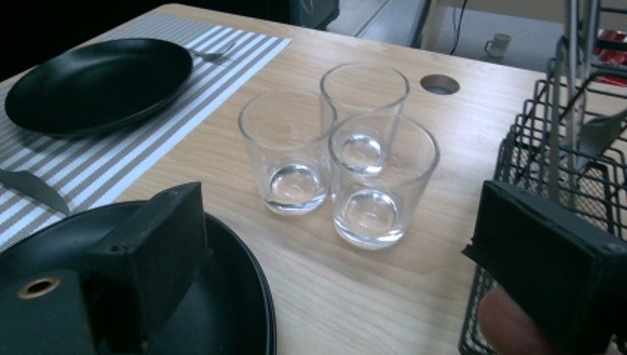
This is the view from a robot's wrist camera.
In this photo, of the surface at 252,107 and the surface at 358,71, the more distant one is the surface at 358,71.
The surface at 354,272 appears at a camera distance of 9.6 inches.
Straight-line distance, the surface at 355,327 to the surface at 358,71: 8.3 inches.
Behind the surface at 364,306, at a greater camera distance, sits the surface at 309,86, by 7.5 inches.
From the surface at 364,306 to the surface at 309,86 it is 11.3 inches.
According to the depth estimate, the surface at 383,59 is 18.2 inches from the camera.
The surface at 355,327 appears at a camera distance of 8.6 inches.
